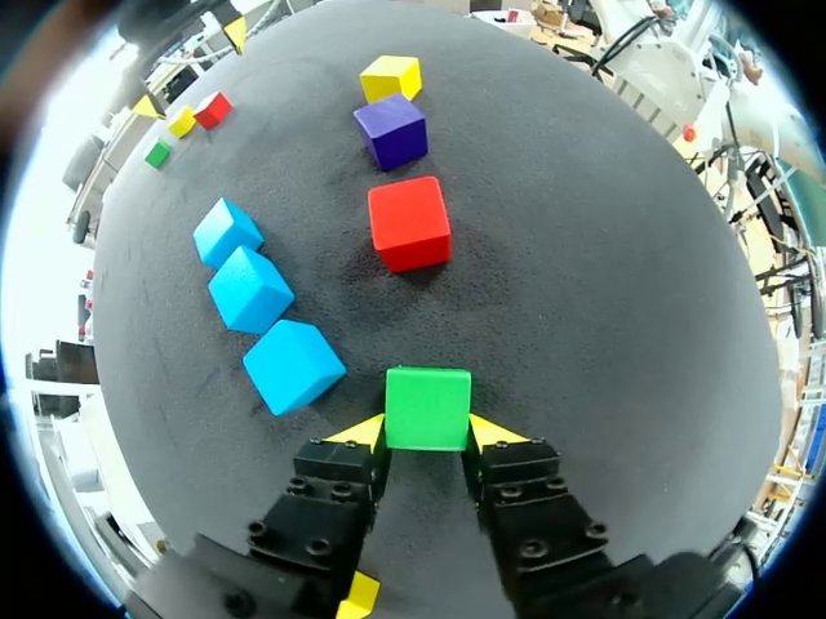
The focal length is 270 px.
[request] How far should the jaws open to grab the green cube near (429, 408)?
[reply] 3.0 centimeters.
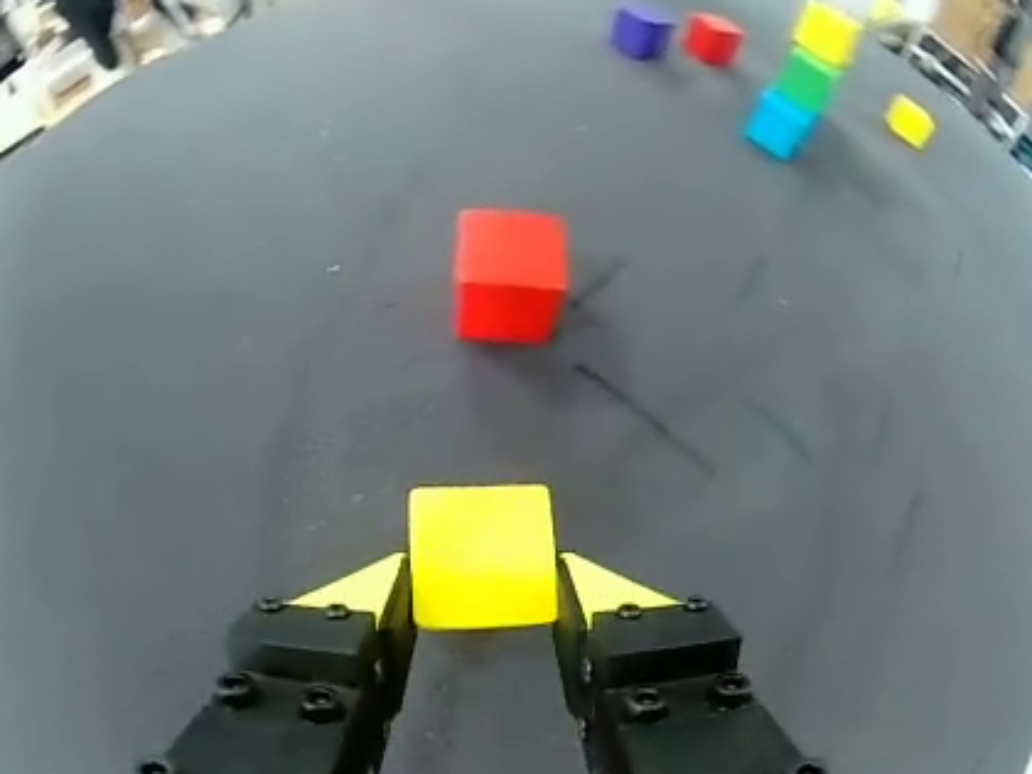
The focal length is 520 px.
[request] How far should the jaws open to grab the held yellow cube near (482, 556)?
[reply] 3.0 centimeters.
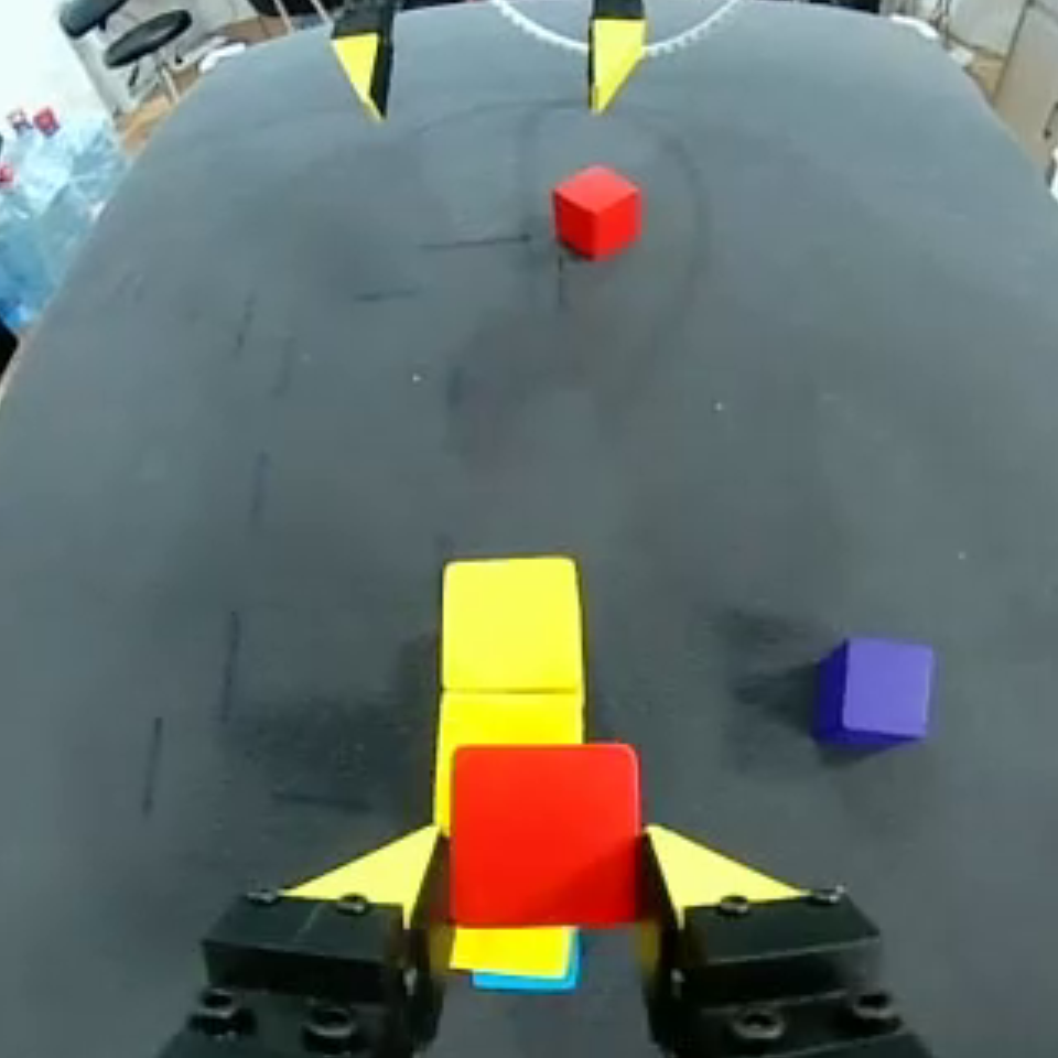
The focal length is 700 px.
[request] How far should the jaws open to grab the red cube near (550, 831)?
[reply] 3.1 centimeters.
